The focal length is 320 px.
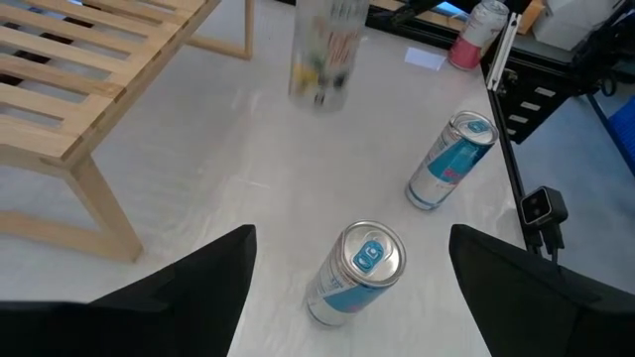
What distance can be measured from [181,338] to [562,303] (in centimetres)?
7.4

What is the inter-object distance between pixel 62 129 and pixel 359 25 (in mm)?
212

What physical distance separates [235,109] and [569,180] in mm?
2198

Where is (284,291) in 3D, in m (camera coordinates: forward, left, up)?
(0.334, 0.038, -0.114)

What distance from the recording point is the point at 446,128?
1.145 ft

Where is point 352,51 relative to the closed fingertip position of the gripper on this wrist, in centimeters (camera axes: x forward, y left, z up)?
(14.5, -1.5, 12.3)

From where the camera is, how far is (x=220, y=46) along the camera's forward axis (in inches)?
21.33

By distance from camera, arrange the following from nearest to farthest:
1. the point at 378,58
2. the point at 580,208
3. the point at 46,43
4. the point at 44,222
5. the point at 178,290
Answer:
the point at 178,290, the point at 46,43, the point at 44,222, the point at 378,58, the point at 580,208

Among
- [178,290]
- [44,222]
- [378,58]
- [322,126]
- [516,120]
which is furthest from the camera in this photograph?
[516,120]

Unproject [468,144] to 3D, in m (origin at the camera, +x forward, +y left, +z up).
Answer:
(0.333, -0.154, 0.039)

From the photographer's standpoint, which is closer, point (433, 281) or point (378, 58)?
point (433, 281)

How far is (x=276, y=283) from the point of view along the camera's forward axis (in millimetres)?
337

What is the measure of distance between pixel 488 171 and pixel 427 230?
0.582 feet

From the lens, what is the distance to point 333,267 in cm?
23.8

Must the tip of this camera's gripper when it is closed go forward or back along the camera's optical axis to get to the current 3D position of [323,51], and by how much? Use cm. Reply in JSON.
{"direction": "forward", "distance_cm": 13.7}

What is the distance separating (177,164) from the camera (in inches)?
15.65

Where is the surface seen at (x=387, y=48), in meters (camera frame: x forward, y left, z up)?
(0.664, -0.139, 0.278)

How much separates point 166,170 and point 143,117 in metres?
0.097

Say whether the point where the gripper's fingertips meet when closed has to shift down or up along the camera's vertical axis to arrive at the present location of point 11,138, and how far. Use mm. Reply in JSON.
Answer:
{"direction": "up", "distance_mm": 45}

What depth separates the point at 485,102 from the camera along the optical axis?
24.48 inches

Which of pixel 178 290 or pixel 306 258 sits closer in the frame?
pixel 178 290

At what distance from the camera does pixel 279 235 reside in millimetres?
369

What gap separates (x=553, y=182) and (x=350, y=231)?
214.6cm

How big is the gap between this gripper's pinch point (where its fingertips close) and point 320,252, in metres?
0.265

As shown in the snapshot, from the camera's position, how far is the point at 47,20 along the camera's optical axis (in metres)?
0.250

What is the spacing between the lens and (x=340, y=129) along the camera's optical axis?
1.618 feet
